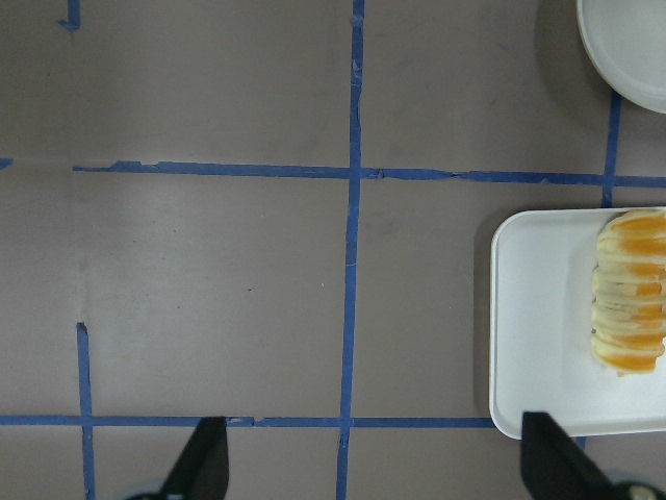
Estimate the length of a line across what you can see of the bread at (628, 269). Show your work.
Real size ≈ 14.6 cm
Edge pixels: (628, 211), (628, 372)
Size in the image = 372 − 211 = 161 px
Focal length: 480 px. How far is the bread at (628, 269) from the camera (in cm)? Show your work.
Distance = focal length × real size / size in the image = 480 × 14.6 / 161 = 43.5 cm
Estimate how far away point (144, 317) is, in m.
0.445
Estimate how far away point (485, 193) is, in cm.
44.6
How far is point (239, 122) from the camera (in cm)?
42.7
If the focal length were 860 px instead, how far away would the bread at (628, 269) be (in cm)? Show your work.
Distance = focal length × real size / size in the image = 860 × 14.6 / 161 = 78.0 cm
